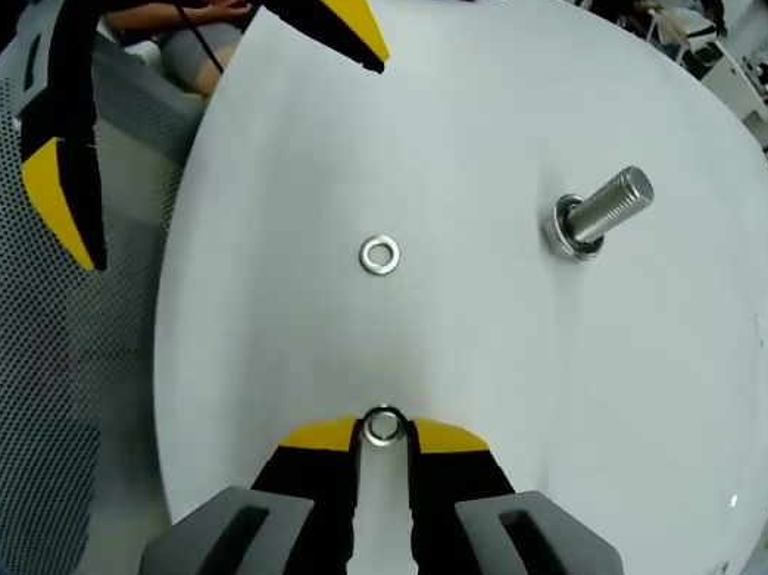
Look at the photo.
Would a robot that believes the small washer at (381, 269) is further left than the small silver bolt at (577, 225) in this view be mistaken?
no
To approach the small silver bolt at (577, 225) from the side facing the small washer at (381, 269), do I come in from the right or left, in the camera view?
left
